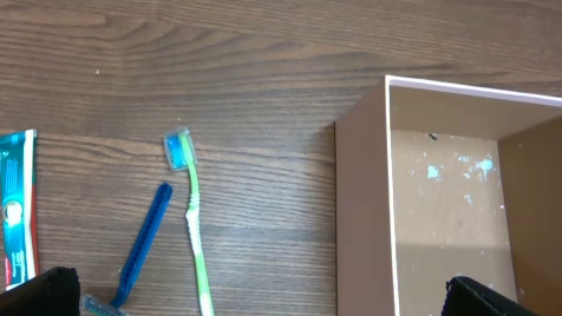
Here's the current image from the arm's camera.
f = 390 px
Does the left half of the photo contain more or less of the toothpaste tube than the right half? More
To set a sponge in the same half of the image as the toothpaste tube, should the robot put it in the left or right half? Left
